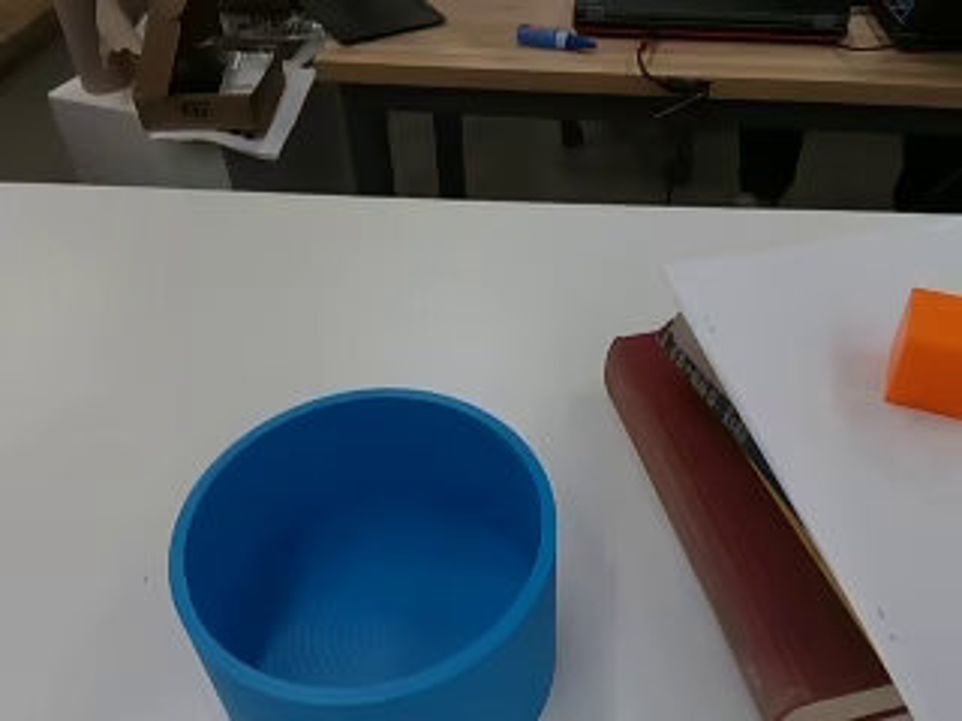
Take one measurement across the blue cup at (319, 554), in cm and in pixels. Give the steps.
Physical span: about 16.2 cm
Edges: (169, 554), (557, 554)
Apparent span = 557 - 169 = 388 px
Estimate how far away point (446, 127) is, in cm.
159.3
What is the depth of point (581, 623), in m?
0.470
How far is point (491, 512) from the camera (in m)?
0.478
